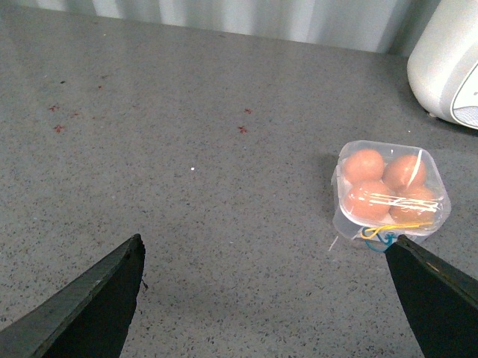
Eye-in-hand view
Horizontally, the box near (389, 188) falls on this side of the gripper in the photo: right
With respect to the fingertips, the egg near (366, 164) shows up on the right side of the frame.
